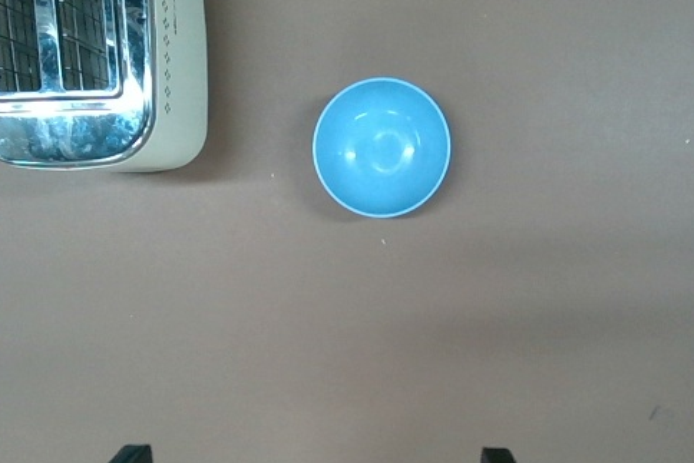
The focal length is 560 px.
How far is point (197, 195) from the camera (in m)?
0.61
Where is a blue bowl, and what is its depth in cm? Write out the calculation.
Pixel: (383, 144)
Opposite edges: (381, 78), (381, 217)
Apparent span = 217 - 78 = 139 px
Real span ~ 13.8 cm
Depth = focal length * real span / apparent span = 560 * 13.8 / 139 = 55.6 cm
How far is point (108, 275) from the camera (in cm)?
62.1
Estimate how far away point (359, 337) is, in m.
0.63
